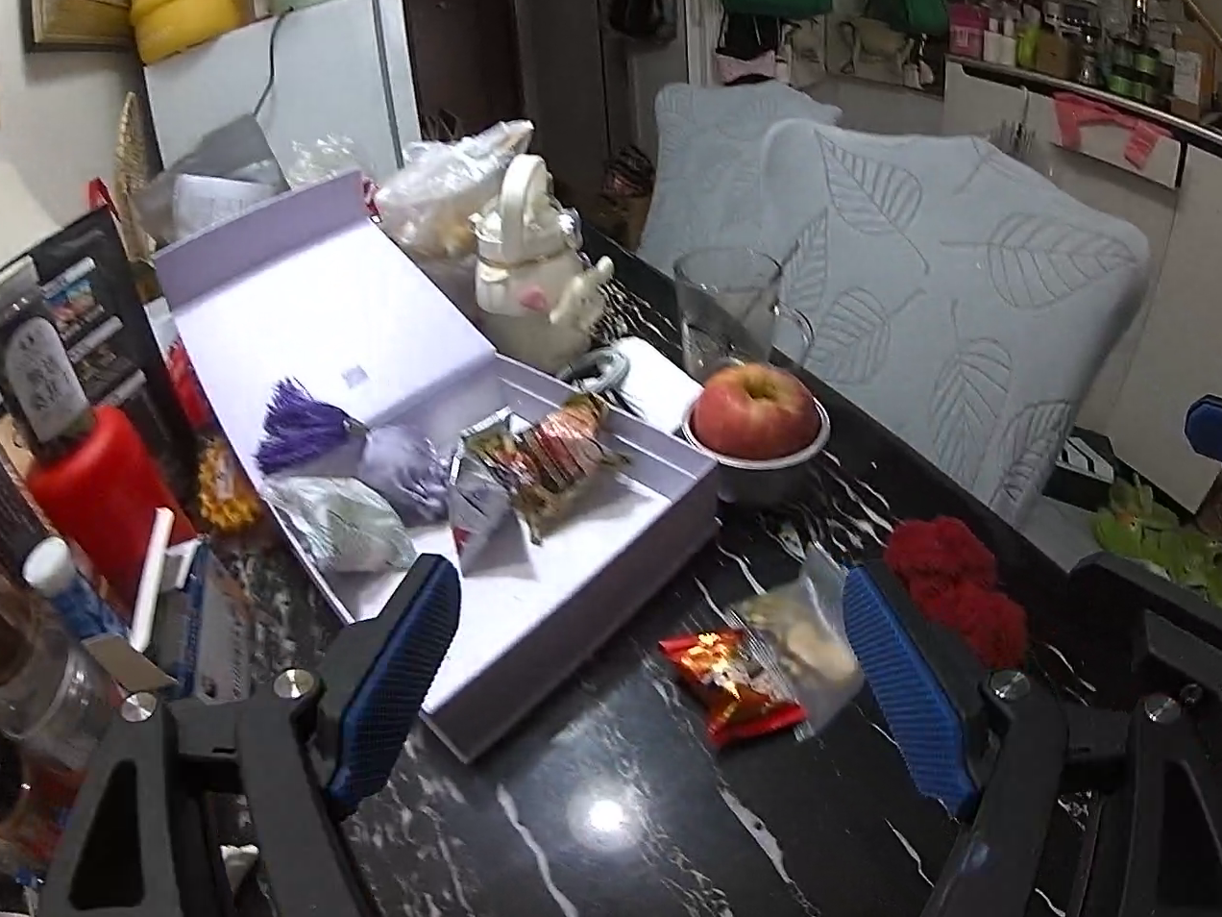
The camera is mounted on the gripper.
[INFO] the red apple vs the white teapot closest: the red apple
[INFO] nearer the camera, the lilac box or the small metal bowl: the small metal bowl
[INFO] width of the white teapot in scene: 105 mm
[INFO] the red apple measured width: 81 mm
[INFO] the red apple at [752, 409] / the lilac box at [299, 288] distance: 398 mm
